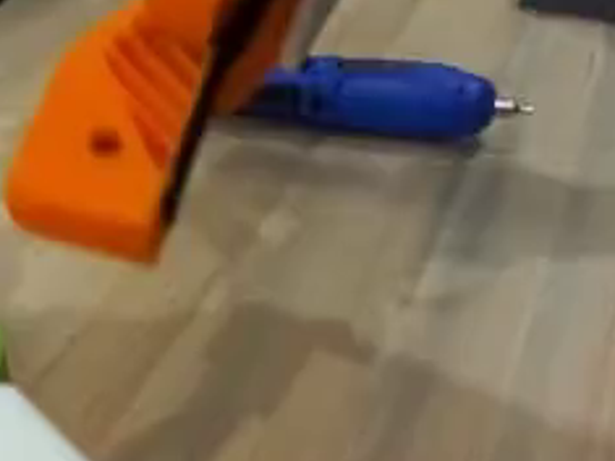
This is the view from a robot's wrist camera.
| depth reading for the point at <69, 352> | 417 mm |
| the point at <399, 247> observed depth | 511 mm |
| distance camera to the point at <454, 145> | 608 mm |
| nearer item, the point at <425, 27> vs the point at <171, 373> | the point at <171, 373> |
